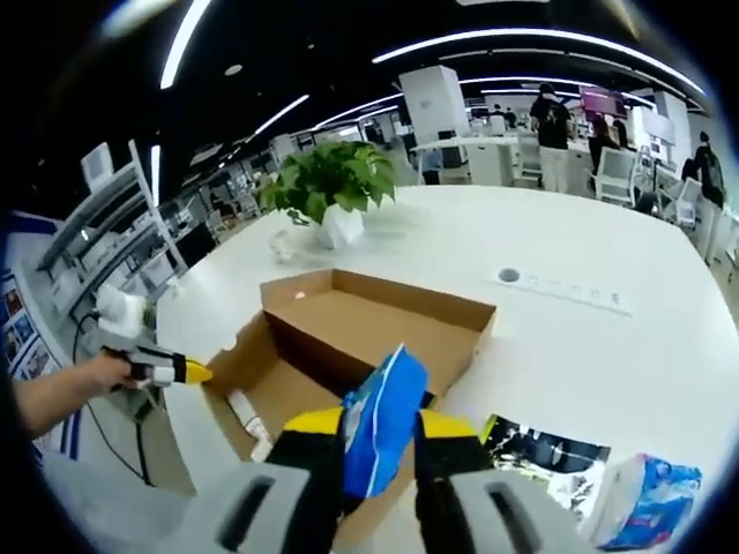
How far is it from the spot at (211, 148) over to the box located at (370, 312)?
Approx. 246.2 in
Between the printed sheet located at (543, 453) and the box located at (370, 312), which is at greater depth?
The box
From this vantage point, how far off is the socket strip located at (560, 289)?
Approx. 13.0 in
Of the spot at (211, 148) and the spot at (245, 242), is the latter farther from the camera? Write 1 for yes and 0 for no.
0
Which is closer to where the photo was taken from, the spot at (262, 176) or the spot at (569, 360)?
The spot at (569, 360)
